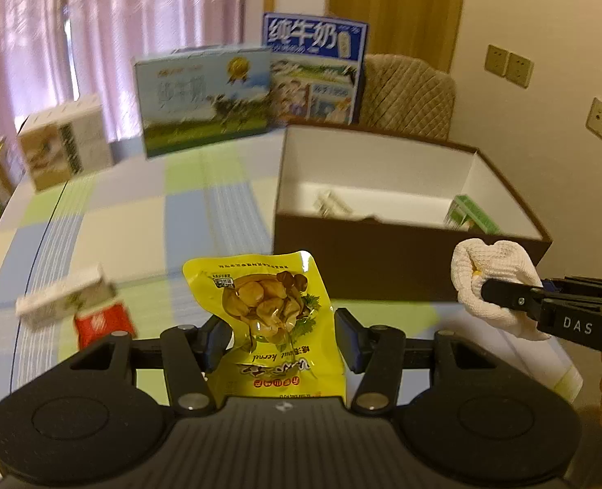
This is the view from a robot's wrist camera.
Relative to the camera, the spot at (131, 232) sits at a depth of 0.398 m.
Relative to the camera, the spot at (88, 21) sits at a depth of 0.834 m.
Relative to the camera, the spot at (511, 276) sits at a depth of 0.192 m.
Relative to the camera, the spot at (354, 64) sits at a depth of 0.573 m.
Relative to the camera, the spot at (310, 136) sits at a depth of 0.464 m.
